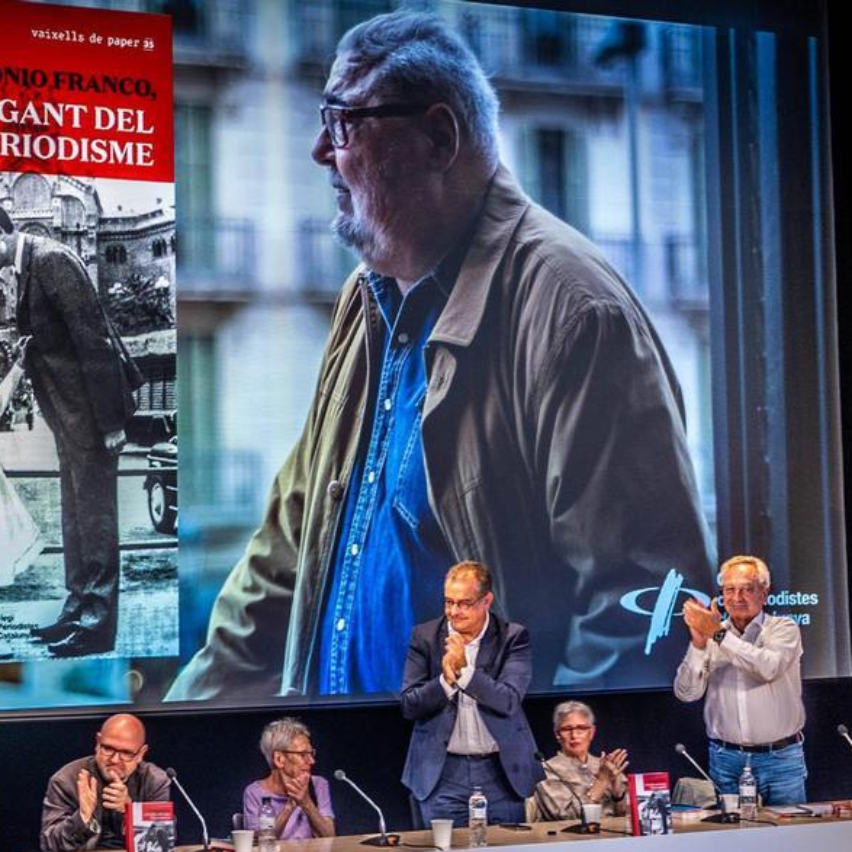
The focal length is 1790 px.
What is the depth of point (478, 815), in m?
4.87
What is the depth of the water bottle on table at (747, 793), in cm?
526.2
